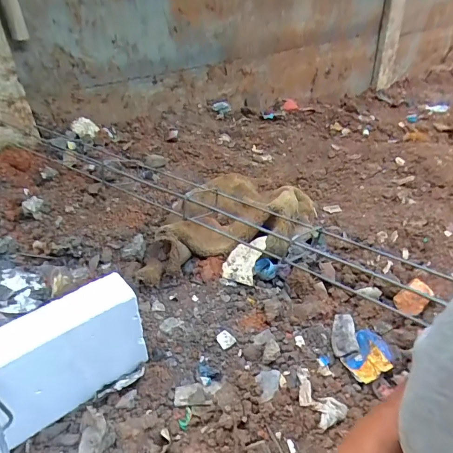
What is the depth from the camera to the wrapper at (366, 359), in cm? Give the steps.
Edge pixels: (357, 331), (390, 370)
Physical size parallel to the image plane ≈ 10.0 cm
Apparent size = sqrt((390 - 357)^2 + (370 - 331)^2) = 51 px
Focal length ≈ 360 px
Depth = focal length * physical size / apparent size = 360 * 10.0 / 51 = 70.6 cm
